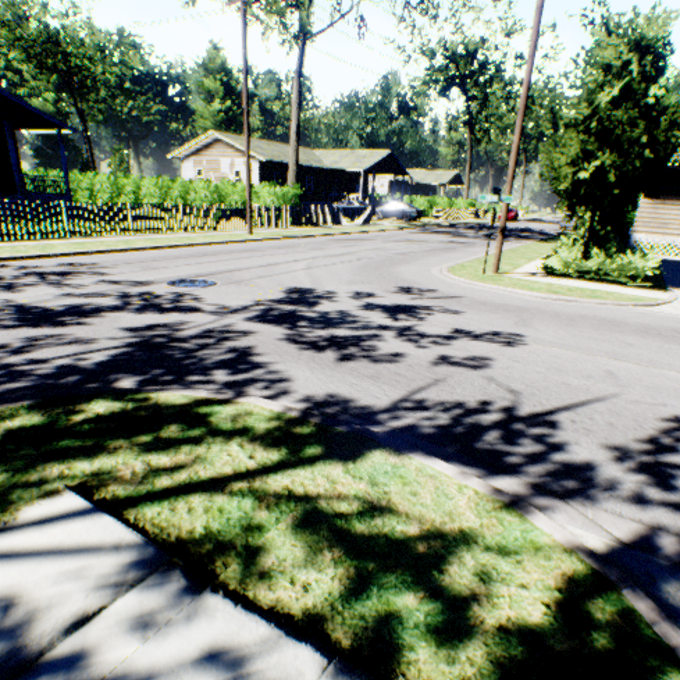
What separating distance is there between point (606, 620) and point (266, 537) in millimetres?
2040

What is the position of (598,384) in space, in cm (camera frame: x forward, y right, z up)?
(580, 349, -60)

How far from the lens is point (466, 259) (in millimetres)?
18124

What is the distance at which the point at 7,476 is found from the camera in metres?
3.37

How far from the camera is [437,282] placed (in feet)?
40.8

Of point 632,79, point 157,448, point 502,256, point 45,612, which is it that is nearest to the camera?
point 45,612

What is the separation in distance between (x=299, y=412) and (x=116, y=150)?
84.5 metres

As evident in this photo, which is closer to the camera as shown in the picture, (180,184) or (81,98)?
(180,184)

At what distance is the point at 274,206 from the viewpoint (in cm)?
2569

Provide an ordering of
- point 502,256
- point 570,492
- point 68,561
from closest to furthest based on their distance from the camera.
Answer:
point 68,561 → point 570,492 → point 502,256

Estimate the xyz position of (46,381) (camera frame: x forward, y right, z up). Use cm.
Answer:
(518, -330, -49)

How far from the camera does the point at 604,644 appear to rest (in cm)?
215

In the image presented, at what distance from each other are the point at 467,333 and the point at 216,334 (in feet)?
14.1

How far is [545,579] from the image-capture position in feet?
8.38

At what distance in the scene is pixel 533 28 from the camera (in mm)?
12128

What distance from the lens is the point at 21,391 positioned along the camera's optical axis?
492 cm

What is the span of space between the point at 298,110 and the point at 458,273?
19868 millimetres

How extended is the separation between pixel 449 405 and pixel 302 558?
286cm

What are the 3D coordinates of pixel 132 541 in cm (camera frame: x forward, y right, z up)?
(278, -129, -127)

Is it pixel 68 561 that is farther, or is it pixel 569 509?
pixel 569 509

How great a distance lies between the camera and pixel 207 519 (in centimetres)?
298

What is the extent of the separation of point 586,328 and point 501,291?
3425mm

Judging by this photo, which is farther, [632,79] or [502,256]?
[502,256]
